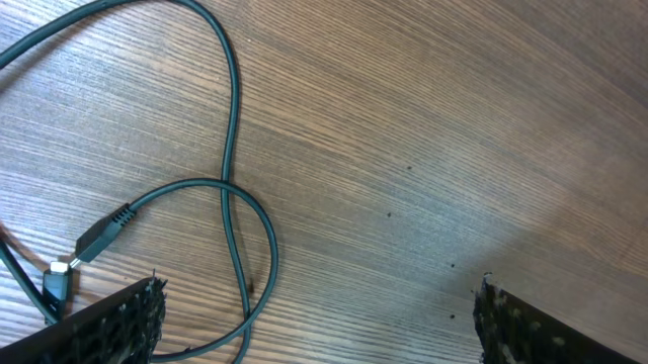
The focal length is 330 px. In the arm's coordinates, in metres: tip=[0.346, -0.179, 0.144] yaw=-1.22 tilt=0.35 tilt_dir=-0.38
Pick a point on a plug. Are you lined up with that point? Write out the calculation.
Plug: pixel (99, 236)
Where the gripper would land: (273, 188)
Offset right in the image ≈ -0.112 m
Offset up in the image ≈ -0.023 m
Image right, in the arm's axes = (cos(yaw), sin(yaw)) = (cos(-1.22), sin(-1.22)) = (0.344, -0.939)
Image up, in the arm's axes = (-sin(yaw), cos(yaw)) = (0.939, 0.344)
Move = offset right × image right + offset up × image up = -0.112 × (0.344, -0.939) + (-0.023) × (0.939, 0.344) = (-0.060, 0.097) m
New position = tip + move = (0.346, -0.179) + (-0.060, 0.097) = (0.286, -0.082) m
Length of the move = √((-0.060)² + 0.097²) = 0.114 m
Lined up (within 0.02 m)? 0.114 ≥ 0.02, so no
